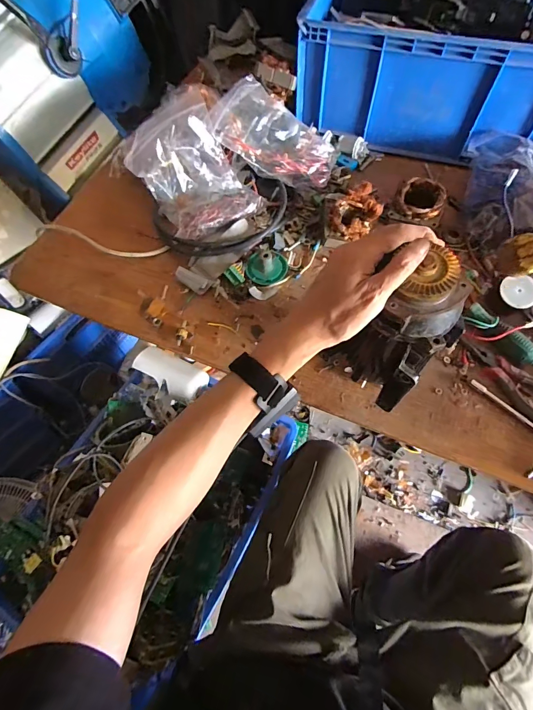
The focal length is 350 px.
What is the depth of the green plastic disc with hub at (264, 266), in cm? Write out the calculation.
Edges: (244, 269), (288, 269)
Actual size ≈ 7.1 cm
Size in pixels = 288 - 244 = 44 px
Distance from the camera = focal length × actual size / size in pixels = 350 × 7.1 / 44 = 56.5 cm
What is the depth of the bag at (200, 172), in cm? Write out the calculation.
Edges: (172, 91), (244, 218)
Actual size ≈ 23.8 cm
Size in pixels = √((244 - 172)² + (218 - 91)²) = 146 px
Distance from the camera = focal length × actual size / size in pixels = 350 × 23.8 / 146 = 57.1 cm
